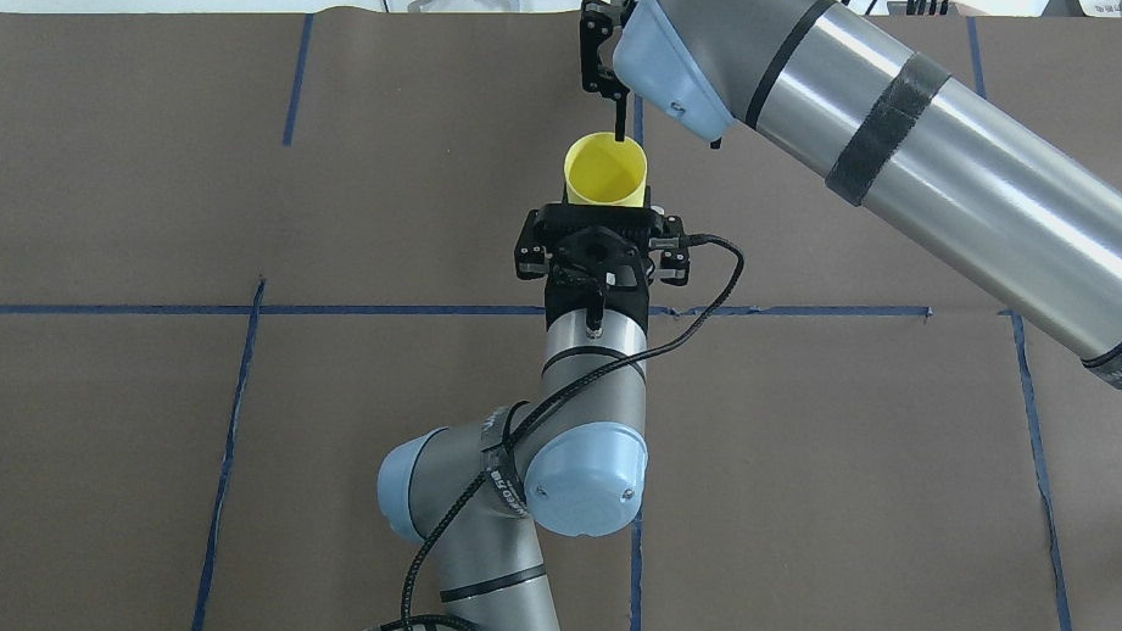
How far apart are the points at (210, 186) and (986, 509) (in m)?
0.89
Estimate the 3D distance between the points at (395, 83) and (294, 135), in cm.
13.1
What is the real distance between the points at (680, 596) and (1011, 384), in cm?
40.2
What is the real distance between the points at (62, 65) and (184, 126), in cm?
18.6
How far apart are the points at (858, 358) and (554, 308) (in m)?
0.39
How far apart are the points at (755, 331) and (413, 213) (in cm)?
39.7
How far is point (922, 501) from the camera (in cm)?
82.8
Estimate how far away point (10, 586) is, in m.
0.79
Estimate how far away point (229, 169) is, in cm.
95.4
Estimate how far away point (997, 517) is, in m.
0.82
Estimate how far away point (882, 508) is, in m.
0.82
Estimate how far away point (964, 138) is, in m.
0.41
